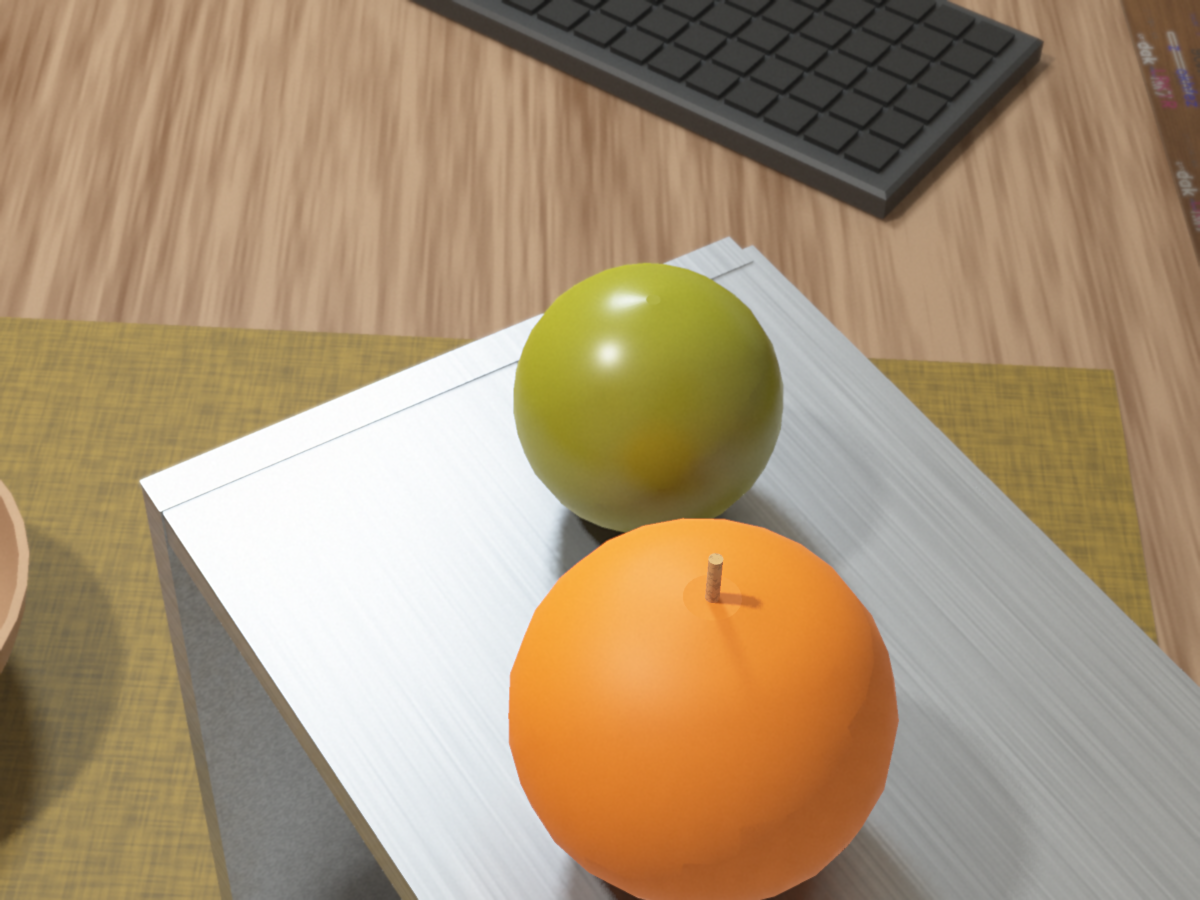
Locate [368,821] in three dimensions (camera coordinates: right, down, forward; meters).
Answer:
(-0.044, 0.071, 0.421)

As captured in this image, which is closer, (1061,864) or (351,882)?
(1061,864)

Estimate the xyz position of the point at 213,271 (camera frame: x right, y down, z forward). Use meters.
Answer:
(-0.147, -0.068, 0.836)

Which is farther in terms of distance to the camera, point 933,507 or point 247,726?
point 247,726

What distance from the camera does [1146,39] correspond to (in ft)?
7.780

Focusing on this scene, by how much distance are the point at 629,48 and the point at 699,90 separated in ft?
0.124

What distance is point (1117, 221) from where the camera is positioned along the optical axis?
868 millimetres

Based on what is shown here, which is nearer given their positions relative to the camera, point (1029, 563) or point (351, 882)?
point (1029, 563)

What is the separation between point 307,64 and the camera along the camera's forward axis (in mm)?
926

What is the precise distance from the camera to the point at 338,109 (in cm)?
90.6

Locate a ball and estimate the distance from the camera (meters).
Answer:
(648, 397), 0.432 meters

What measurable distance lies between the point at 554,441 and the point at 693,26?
0.514m

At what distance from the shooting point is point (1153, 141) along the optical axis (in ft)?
2.962

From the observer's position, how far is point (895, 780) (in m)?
0.430

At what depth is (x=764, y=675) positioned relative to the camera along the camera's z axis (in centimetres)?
36.9

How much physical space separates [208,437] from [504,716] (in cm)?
36.2

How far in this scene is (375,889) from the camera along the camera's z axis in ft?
2.049

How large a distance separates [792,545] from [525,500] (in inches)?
3.85
